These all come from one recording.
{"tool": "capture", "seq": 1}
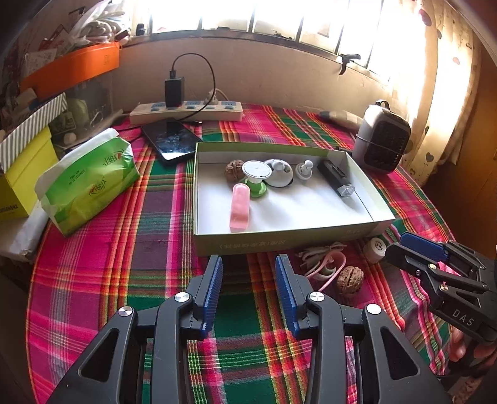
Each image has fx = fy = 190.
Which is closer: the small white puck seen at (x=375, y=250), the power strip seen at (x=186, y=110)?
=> small white puck
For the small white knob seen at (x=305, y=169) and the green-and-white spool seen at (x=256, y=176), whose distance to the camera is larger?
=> small white knob
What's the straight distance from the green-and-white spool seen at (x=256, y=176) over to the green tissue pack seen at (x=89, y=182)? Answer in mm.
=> 197
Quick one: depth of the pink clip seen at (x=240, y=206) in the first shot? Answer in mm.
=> 187
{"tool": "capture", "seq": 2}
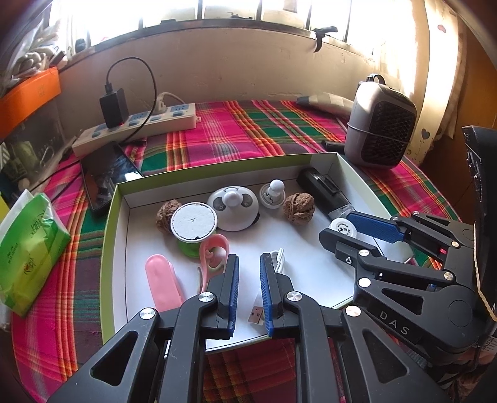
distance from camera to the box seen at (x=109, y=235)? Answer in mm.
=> 118
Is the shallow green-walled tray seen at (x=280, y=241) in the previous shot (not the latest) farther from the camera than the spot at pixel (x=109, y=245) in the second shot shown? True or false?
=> True
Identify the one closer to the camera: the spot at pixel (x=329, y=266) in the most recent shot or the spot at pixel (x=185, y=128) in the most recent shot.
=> spot at pixel (x=329, y=266) in the most recent shot
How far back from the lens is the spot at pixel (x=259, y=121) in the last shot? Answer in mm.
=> 330
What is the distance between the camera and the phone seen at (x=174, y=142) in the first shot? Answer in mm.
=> 285
